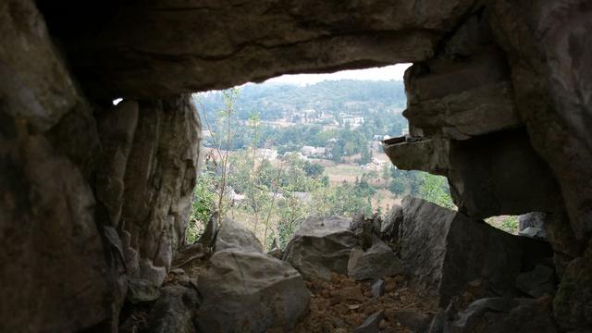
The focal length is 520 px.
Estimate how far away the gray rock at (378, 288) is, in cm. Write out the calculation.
Opposite edges: (377, 279), (377, 297)
Real size: about 19.9 cm
Size in the image = 297 - 279 = 18 px
Distance = focal length * real size / size in the image = 520 * 19.9 / 18 = 574.9 cm
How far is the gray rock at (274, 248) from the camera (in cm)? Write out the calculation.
Opposite edges: (276, 238), (268, 254)
Real size: about 23.3 cm
Size in the image = sqrt((276 - 268)^2 + (254 - 238)^2) = 18 px
Distance = focal length * real size / size in the image = 520 * 23.3 / 18 = 673.1 cm
